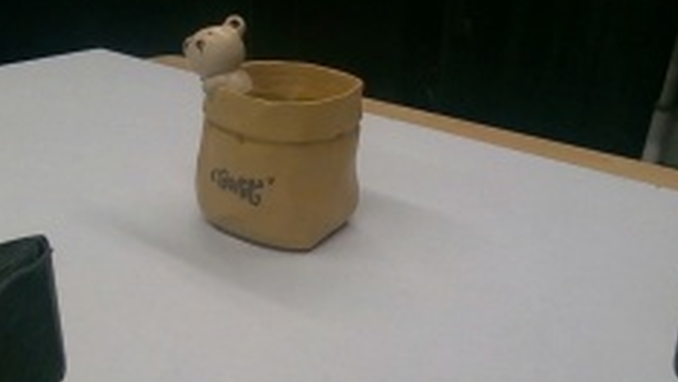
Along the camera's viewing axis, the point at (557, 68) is 208.1 centimeters out.
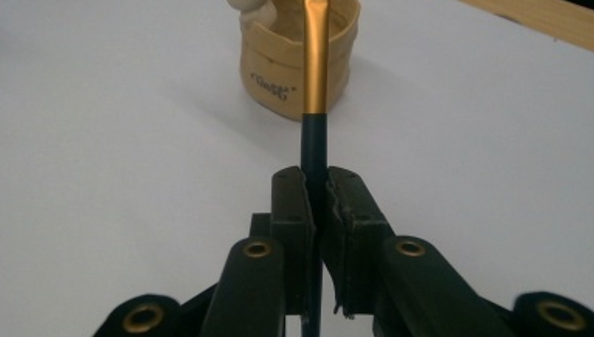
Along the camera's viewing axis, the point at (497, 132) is 26.3 centimeters out.
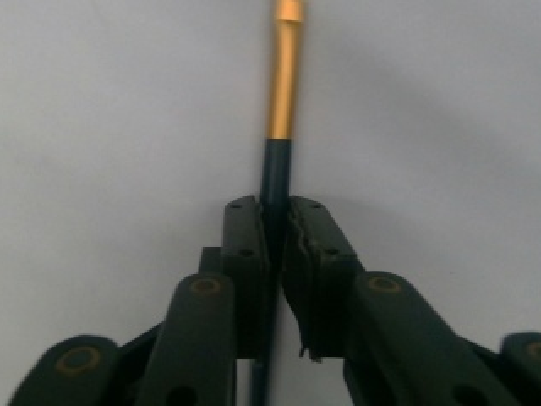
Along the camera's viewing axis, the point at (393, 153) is 10.6 centimeters out.
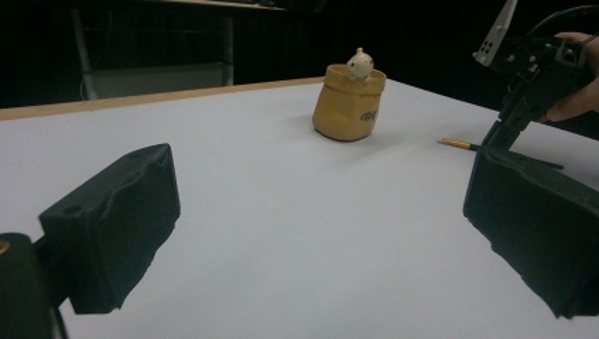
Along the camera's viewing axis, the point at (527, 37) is 31.8 centimeters out.
